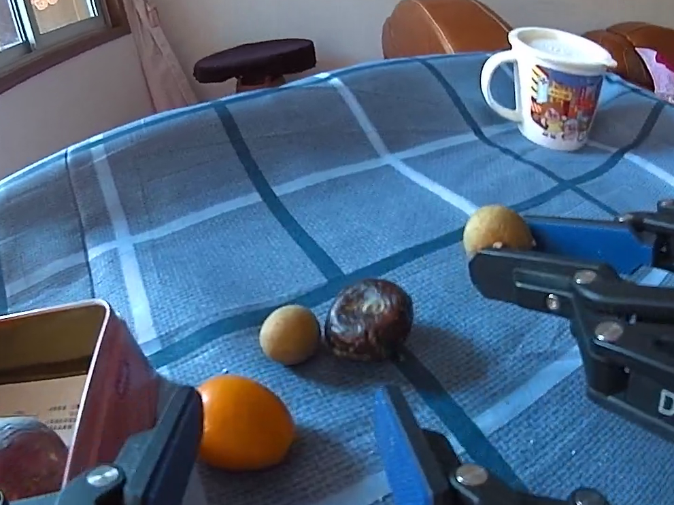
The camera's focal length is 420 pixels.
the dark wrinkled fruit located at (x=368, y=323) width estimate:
4 cm
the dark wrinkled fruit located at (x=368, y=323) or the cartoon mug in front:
the dark wrinkled fruit
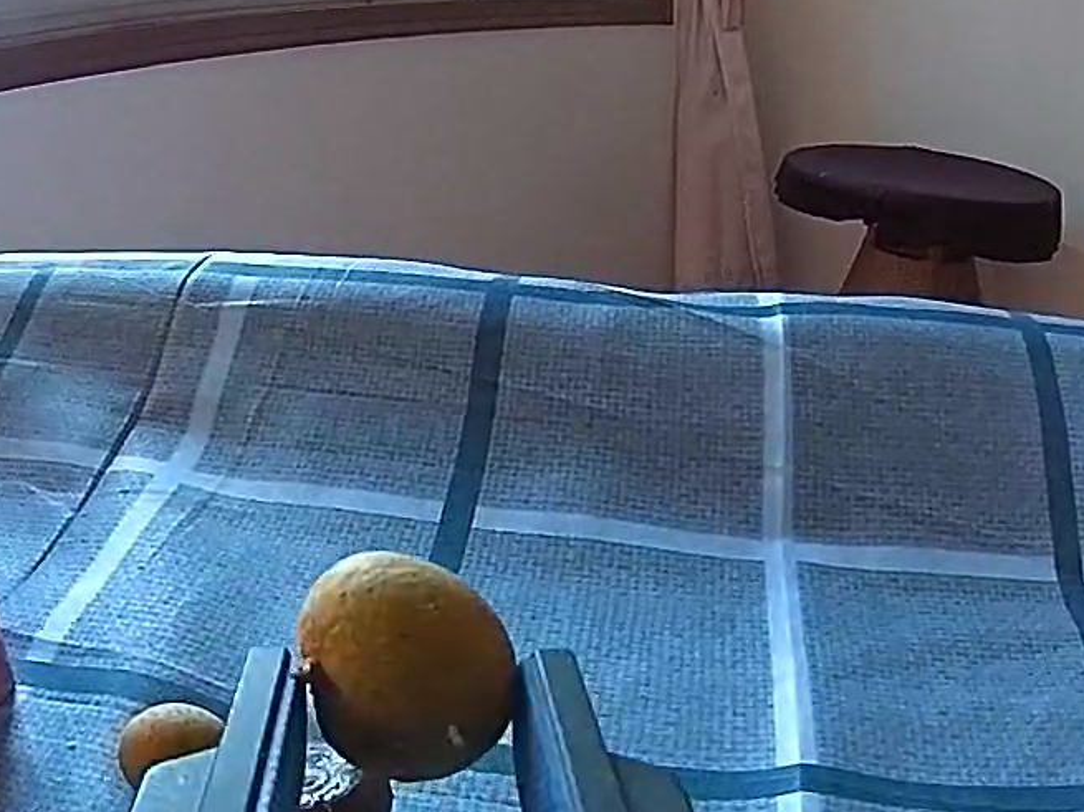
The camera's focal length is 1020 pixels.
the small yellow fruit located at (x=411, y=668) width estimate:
2 cm
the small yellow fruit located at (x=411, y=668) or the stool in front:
the small yellow fruit
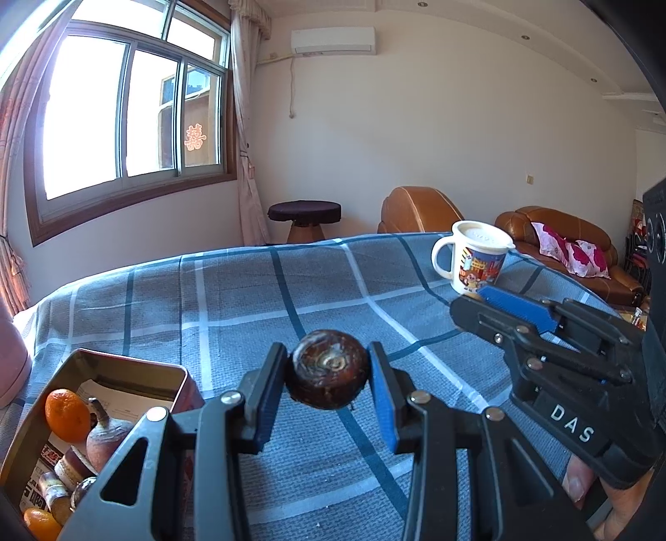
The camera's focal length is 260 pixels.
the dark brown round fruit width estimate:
3 cm
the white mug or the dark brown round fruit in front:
the dark brown round fruit
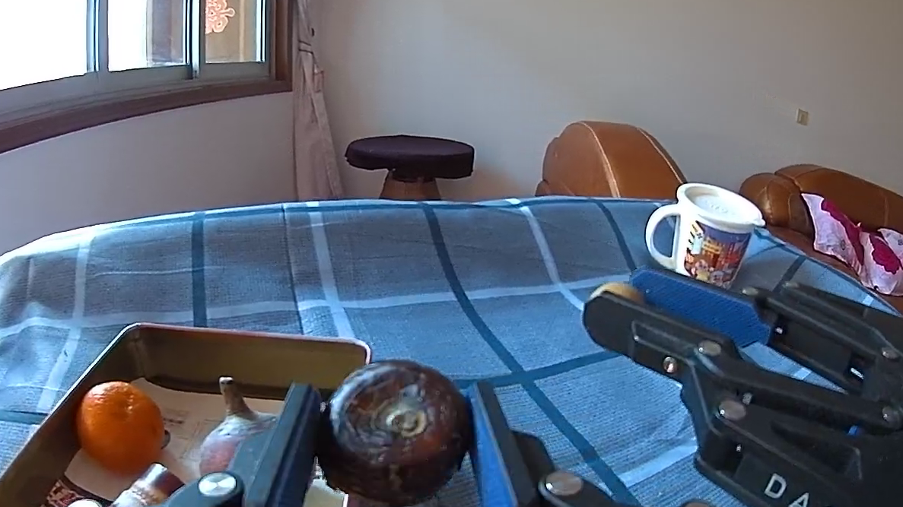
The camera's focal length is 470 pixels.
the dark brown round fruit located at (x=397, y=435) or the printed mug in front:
the dark brown round fruit
